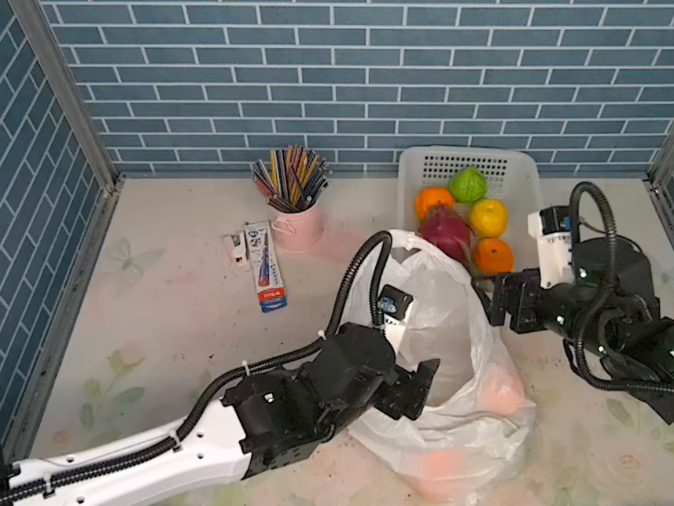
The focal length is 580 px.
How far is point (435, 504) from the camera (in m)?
0.818
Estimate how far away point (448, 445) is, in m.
0.752
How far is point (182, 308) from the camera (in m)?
1.041
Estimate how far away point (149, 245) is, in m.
1.113
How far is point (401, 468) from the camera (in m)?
0.798
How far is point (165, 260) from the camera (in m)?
1.098
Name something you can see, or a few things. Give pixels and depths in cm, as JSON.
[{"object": "pink pencil cup", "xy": [299, 231], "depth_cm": 105.0}, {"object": "toothpaste box", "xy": [264, 260], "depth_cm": 107.9}, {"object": "colored pencils bundle", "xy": [290, 179], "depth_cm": 105.5}, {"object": "small white eraser box", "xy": [236, 250], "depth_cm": 108.0}]
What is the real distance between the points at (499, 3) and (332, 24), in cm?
28.4
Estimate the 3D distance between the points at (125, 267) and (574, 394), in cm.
82.2
